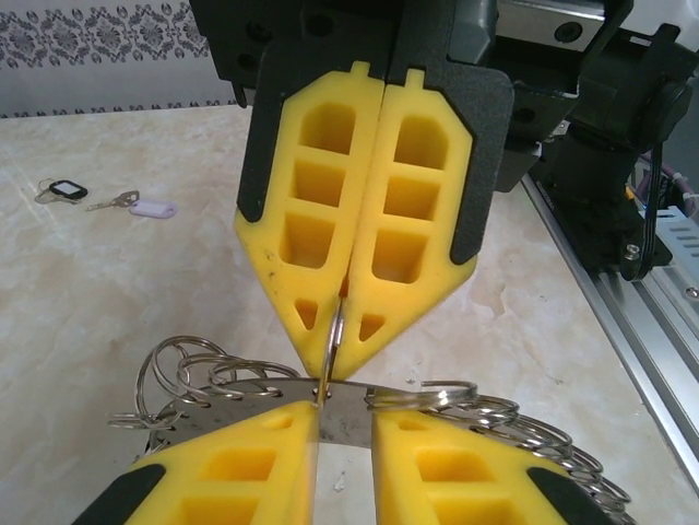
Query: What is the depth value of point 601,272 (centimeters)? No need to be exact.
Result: 35
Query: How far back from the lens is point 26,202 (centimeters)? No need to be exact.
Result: 45
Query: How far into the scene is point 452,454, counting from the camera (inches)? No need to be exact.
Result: 3
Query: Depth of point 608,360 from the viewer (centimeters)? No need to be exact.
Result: 29
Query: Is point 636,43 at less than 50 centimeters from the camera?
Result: Yep
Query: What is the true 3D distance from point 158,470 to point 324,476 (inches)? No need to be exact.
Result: 8
